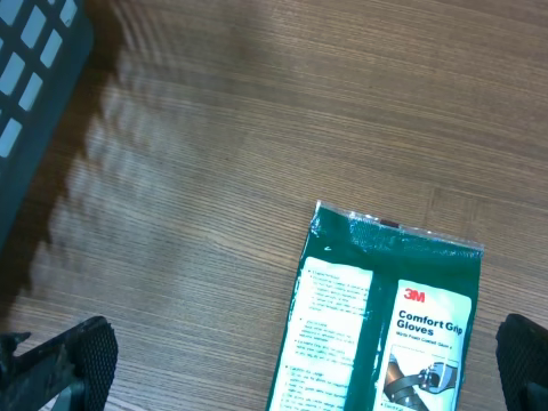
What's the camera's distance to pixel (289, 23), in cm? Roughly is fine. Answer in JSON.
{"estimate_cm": 34}
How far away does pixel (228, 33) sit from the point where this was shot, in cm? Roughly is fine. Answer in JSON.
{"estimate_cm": 34}
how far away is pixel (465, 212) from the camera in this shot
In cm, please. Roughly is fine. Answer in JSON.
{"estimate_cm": 29}
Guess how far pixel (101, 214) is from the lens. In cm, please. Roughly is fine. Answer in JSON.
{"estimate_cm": 31}
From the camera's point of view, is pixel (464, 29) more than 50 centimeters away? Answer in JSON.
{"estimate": false}
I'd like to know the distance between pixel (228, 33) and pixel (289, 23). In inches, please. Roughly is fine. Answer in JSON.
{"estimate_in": 2}
